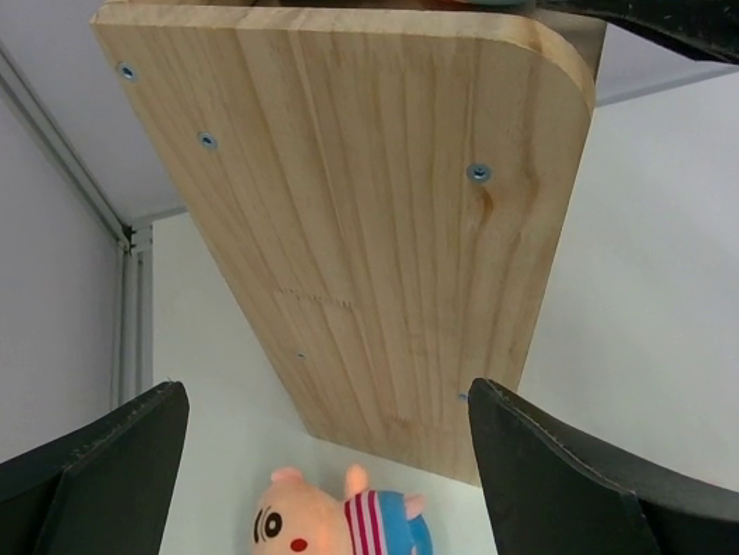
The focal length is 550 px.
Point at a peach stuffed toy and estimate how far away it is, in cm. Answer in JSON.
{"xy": [319, 547], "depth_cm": 47.5}
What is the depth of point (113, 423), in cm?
10.9
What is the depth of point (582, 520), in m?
0.081
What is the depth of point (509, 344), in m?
0.320
